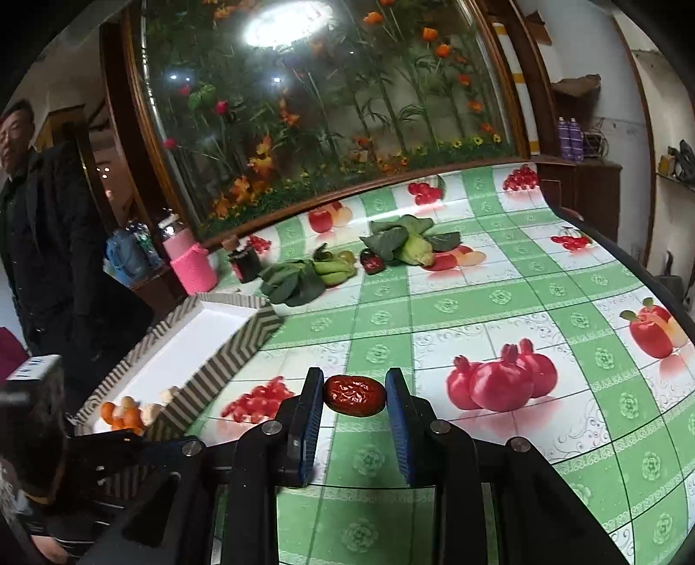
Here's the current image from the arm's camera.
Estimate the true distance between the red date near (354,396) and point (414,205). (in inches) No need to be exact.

17 in

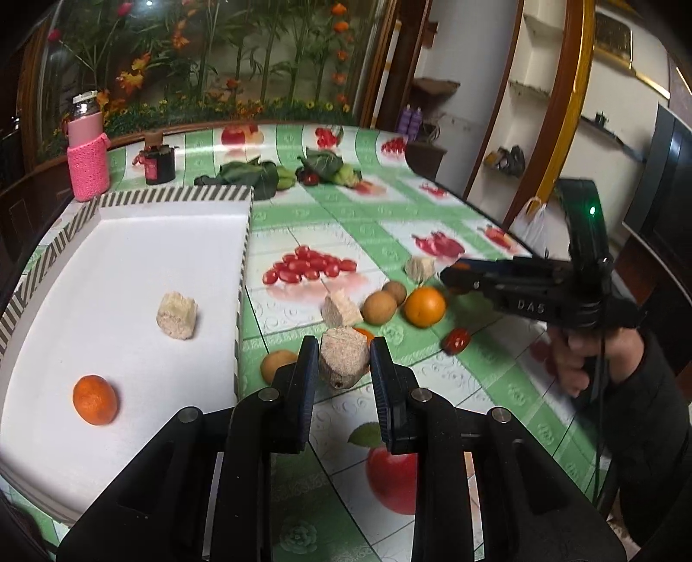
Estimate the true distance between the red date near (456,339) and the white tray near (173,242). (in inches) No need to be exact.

11 in

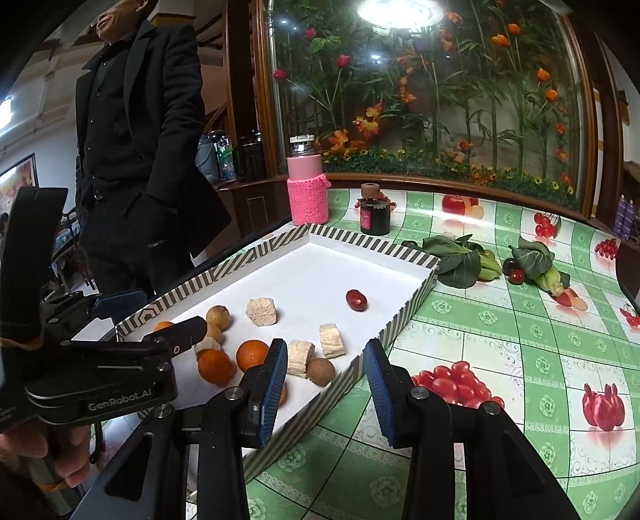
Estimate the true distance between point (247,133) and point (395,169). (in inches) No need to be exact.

37 in

